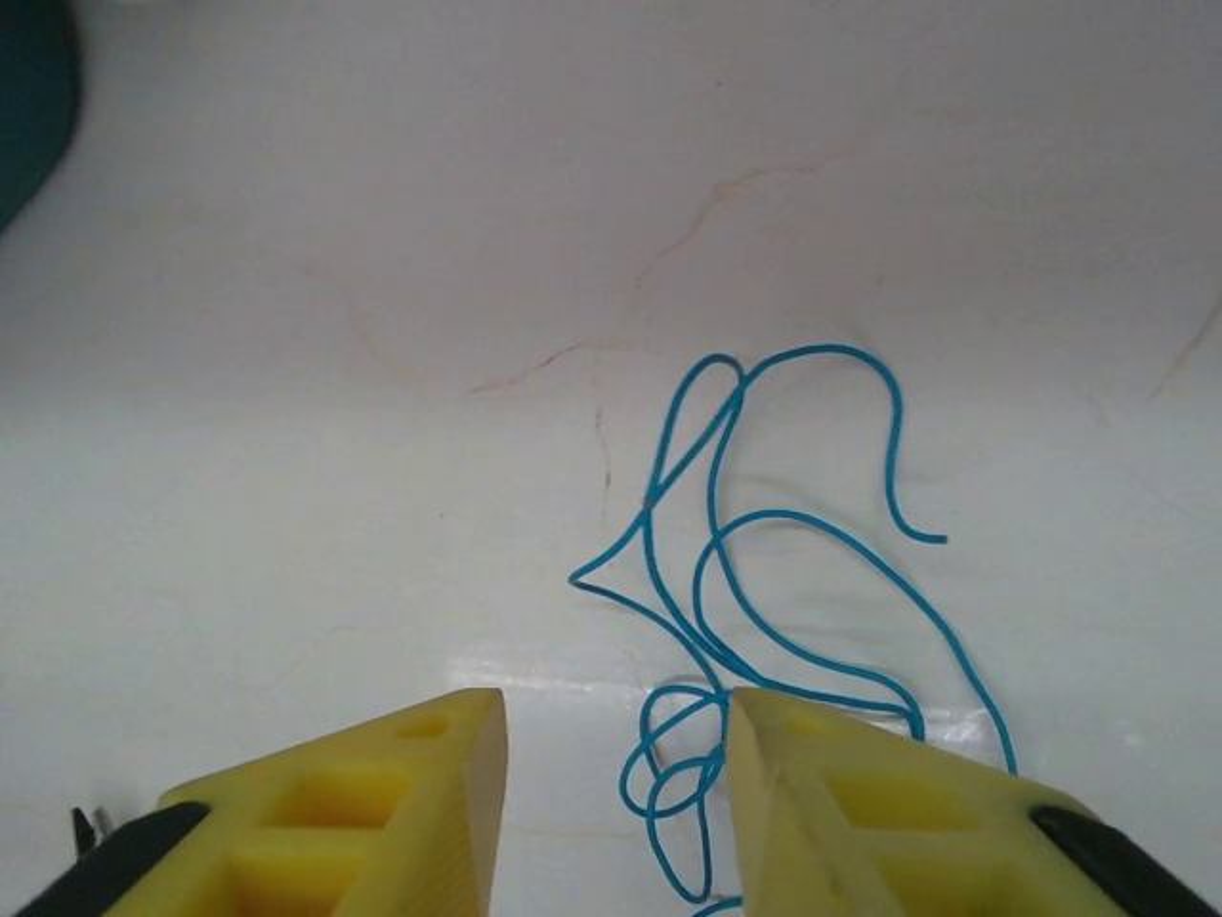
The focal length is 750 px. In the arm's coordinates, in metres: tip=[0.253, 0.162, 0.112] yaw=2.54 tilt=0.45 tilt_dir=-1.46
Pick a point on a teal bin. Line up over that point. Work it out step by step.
Teal bin: at (41, 58)
Going straight down, the gripper lands at: (736, 544)
Error right in the picture: about -0.199 m
Error up in the picture: about 0.131 m
Picture right, in the arm's axes = (cos(yaw), sin(yaw)) = (cos(2.54), sin(2.54)) = (-0.824, 0.566)
Picture up, in the arm's axes = (-sin(yaw), cos(yaw)) = (-0.566, -0.824)
Move = error right * picture right + error up * picture up = -0.199 * (-0.824, 0.566) + 0.131 * (-0.566, -0.824) = (0.090, -0.221) m
Target = tip + move = (0.253, 0.162) + (0.090, -0.221) = (0.343, -0.059) m
Length of the move = sqrt(0.090^2 + (-0.221)^2) = 0.239 m
Already lined up (within 0.02 m)? 0.239 >= 0.02, so no
